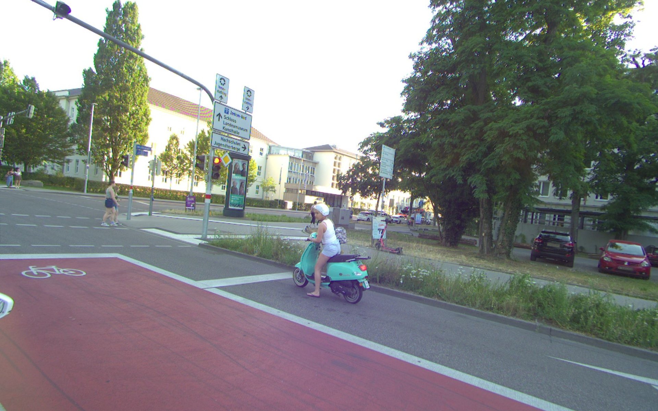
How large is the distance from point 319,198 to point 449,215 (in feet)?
159

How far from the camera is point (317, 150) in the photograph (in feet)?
262

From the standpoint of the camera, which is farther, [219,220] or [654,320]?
[219,220]

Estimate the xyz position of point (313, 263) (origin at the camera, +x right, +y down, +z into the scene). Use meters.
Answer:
(-0.34, 0.94, 6.76)

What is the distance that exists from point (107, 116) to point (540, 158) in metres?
44.4

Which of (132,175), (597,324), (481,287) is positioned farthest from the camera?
(132,175)

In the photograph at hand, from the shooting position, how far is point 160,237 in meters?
12.1

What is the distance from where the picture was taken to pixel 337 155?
7961 centimetres

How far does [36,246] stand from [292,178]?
68.4 metres

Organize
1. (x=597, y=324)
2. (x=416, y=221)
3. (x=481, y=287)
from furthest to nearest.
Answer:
(x=416, y=221) → (x=481, y=287) → (x=597, y=324)

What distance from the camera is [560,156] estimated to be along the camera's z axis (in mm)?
12930

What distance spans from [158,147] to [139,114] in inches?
697

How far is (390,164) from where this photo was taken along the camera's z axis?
1432 centimetres

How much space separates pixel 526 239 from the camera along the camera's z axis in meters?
32.0

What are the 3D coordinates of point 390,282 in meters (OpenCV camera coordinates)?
(1.42, 1.53, 7.95)

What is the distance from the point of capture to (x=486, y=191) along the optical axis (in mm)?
13271

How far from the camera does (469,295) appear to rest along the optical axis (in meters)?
6.70

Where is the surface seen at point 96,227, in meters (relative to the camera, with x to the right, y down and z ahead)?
(-8.58, 0.44, 12.39)

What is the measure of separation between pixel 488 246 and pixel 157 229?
14.7 metres

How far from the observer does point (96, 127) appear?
36.6 metres

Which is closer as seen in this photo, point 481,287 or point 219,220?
point 481,287

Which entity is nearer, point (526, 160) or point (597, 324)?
point (597, 324)

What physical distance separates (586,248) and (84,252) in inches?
1384
